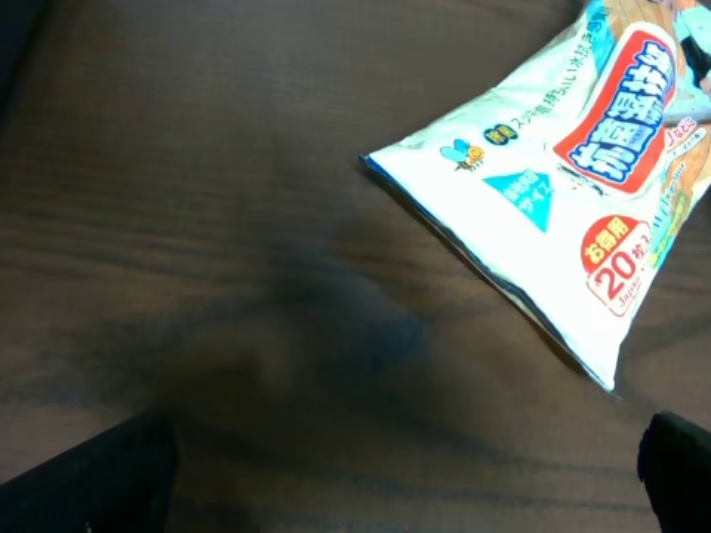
How far is the table at (298, 320) away from the point at (640, 178)?
=> Approx. 156 millimeters.
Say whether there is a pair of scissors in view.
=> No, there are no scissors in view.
Compute the depth of the point at (492, 293) in camera coordinates.
=> Approx. 206 millimeters.
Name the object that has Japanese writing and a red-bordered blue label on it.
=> A plastic packet, apparently of wipes
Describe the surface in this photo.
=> It is a dark brown surface with a wood grain and a slight sheen.
Find the distance between the table at (298, 320) and the camera.
=> Approx. 190 millimeters.
